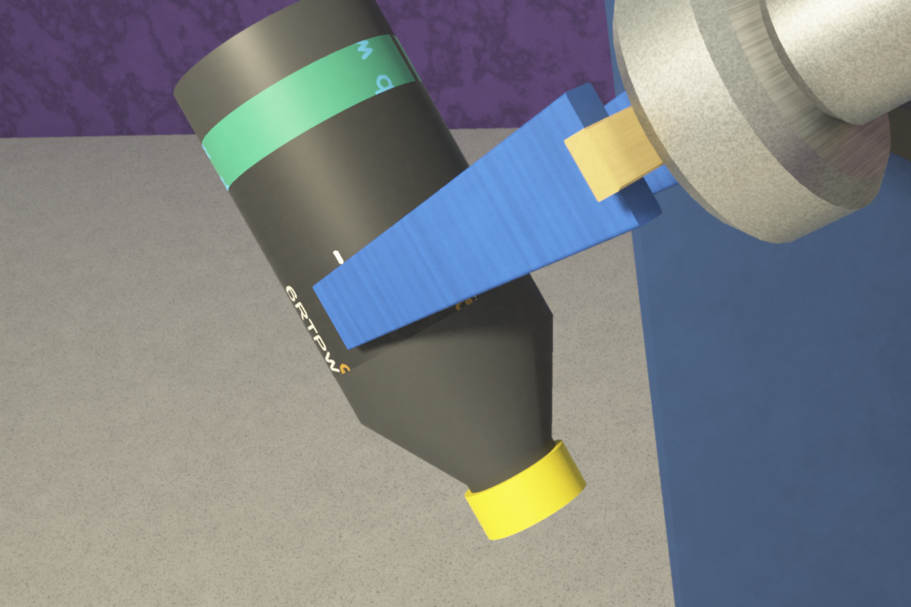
the spot at pixel (577, 130) camera range:
27.3 centimeters
dist the bottle at (334, 183) to the spot at pixel (802, 95):
11.6 centimeters
the spot at pixel (620, 534) ↔ the spot at pixel (250, 295) distance:
121.2 centimeters
the spot at pixel (417, 426) or the spot at pixel (620, 534) farther away:
The spot at pixel (620, 534)
depth order the spot at pixel (558, 217) vs the spot at pixel (405, 398) - farther:
The spot at pixel (405, 398)
the bottle at (334, 183) or the spot at pixel (802, 95) in front:
The spot at pixel (802, 95)
measured depth of the spot at pixel (250, 295):
287.8 centimeters
range the spot at pixel (577, 130) to the spot at pixel (558, 217):
2.0 centimeters
